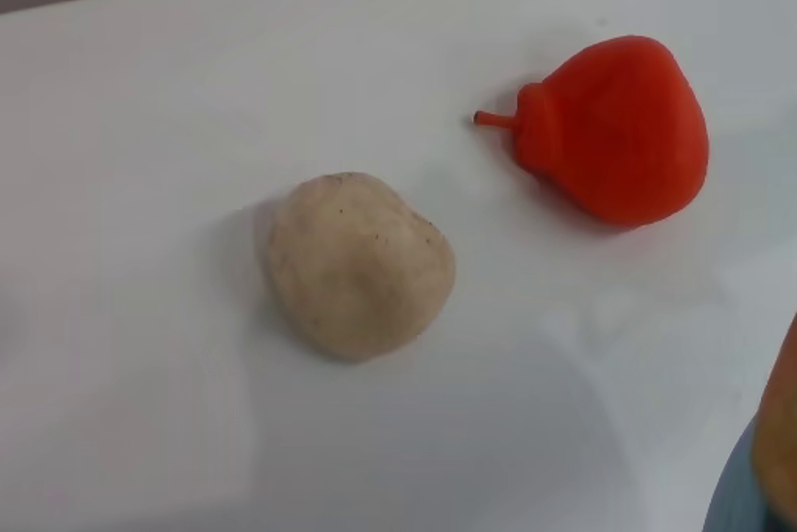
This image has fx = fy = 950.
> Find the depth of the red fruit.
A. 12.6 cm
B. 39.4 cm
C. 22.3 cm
B
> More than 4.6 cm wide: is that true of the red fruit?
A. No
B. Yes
B
